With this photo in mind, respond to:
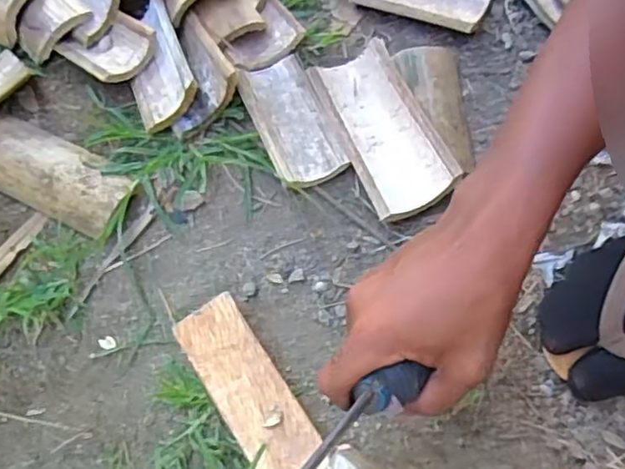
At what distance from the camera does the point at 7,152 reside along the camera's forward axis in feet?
1.800

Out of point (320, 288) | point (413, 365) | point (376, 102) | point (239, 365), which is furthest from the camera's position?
point (376, 102)

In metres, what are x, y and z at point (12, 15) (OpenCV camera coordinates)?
(-0.288, -0.211, 0.590)

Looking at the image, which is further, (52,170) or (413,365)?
(52,170)

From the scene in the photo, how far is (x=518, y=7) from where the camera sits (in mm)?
638

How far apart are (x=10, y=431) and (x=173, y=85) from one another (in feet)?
1.032

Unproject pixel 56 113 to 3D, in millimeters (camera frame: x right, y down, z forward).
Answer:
(-247, -117, 593)

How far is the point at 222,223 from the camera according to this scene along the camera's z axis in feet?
1.775

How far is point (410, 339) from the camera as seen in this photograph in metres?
0.318

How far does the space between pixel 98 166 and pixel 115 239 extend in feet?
0.225

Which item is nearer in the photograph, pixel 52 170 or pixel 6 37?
pixel 52 170

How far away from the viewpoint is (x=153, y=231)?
53.8cm

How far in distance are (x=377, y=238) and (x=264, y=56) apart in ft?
0.669

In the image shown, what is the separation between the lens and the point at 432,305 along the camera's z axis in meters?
0.319

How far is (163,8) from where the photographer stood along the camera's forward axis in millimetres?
566

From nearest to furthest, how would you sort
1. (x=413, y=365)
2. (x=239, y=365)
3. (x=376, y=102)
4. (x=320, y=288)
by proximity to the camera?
(x=413, y=365)
(x=239, y=365)
(x=320, y=288)
(x=376, y=102)

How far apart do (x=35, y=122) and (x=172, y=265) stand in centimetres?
20.5

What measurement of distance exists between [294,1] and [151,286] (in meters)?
0.324

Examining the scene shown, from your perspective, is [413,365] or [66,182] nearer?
[413,365]

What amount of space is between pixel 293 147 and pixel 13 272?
26.5cm

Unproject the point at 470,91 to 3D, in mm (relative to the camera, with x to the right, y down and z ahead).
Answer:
(151, -137, 598)

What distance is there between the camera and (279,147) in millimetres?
543

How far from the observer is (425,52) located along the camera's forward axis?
0.589m
